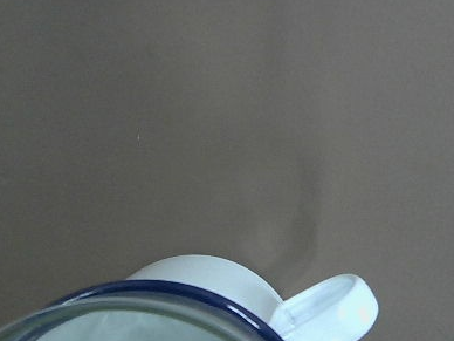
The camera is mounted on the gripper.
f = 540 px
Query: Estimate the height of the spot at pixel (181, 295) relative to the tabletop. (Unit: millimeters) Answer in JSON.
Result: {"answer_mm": 80}
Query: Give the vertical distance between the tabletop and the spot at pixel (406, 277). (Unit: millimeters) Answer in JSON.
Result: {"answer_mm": 0}
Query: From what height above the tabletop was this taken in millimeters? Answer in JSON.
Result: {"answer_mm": 253}
